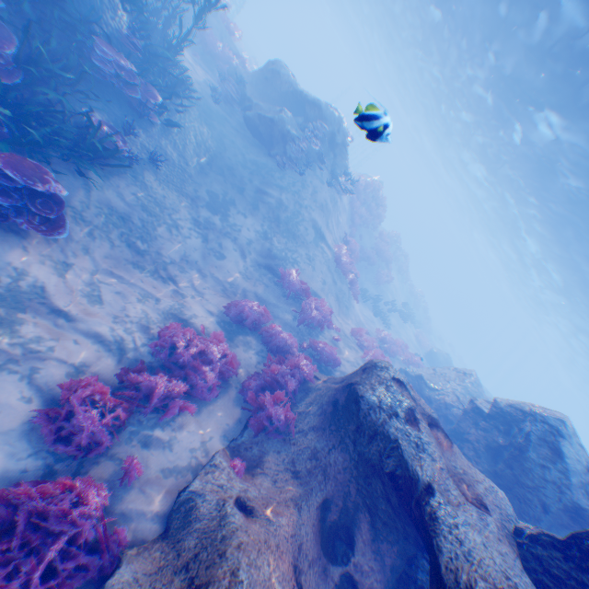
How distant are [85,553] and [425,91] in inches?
1533

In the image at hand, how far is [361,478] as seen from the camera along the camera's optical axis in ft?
19.4

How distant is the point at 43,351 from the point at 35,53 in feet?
23.7

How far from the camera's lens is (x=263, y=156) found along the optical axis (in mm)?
14320

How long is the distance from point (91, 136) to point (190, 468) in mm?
7803

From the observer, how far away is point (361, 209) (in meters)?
23.2

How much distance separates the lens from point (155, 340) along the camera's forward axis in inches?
283

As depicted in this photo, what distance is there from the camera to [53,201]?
5.86m

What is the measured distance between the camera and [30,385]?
506 centimetres

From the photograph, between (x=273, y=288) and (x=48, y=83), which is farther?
(x=273, y=288)

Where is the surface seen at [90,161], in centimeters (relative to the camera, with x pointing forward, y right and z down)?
(737, -510, -333)

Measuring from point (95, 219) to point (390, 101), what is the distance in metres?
56.5

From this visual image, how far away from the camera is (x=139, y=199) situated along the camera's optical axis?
28.8 feet

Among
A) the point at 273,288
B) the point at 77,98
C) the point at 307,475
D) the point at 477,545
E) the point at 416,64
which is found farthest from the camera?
the point at 416,64

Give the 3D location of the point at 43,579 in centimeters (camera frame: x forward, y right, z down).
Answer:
(371, -316, 359)

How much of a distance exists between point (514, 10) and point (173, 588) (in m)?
21.3

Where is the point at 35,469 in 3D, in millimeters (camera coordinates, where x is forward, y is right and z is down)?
(4441, -3907, 2644)

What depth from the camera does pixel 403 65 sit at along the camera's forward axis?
3159cm

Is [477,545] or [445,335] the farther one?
[445,335]

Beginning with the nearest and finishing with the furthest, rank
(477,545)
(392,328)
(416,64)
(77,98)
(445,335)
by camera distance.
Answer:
(477,545), (77,98), (392,328), (416,64), (445,335)

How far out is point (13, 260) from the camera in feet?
18.8

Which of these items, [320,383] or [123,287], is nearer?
[123,287]

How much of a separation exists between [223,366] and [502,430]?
858 cm
